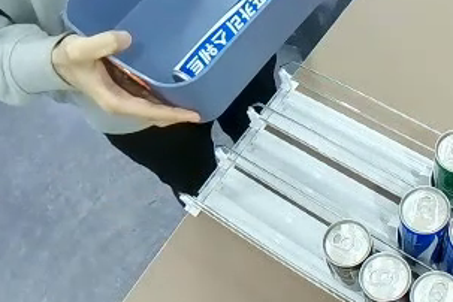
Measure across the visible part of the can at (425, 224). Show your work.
Real size ≈ 4.5 cm
Edges: (400, 215), (442, 230)
Size in the image = √((442 - 400)² + (230 - 215)²) = 45 px
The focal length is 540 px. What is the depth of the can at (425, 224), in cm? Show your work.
Depth = focal length × real size / size in the image = 540 × 4.5 / 45 = 54.0 cm
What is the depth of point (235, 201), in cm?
71.7
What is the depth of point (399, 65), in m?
0.771
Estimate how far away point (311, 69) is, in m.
0.793
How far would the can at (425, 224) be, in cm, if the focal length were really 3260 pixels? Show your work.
Depth = focal length × real size / size in the image = 3260 × 4.5 / 45 = 326.0 cm
